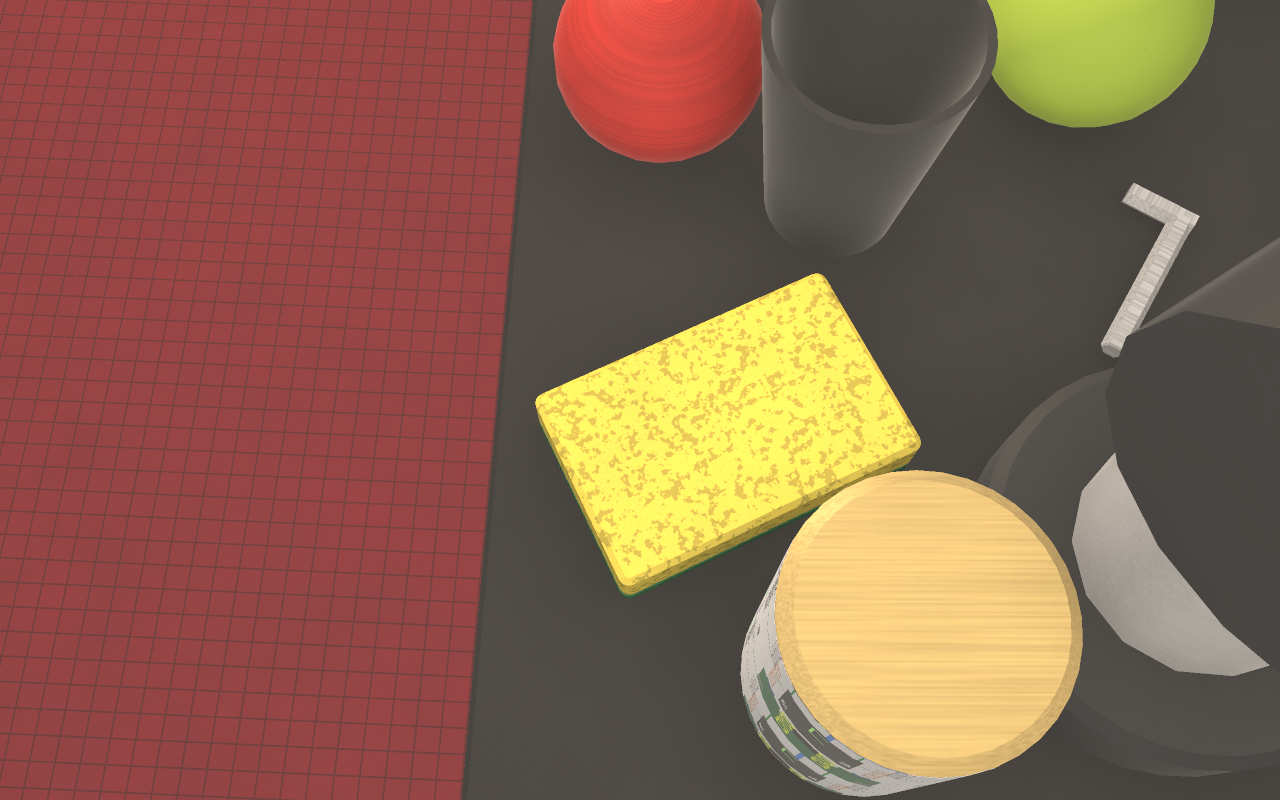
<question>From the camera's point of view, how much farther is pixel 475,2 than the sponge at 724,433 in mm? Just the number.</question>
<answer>852</answer>
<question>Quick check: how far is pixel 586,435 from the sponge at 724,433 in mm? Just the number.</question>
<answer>45</answer>
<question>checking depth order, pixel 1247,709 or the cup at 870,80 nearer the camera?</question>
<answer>pixel 1247,709</answer>
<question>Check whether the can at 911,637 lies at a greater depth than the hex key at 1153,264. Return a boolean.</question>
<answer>false</answer>
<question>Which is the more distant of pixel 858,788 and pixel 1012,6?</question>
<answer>pixel 1012,6</answer>
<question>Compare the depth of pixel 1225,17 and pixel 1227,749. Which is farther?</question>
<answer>pixel 1225,17</answer>
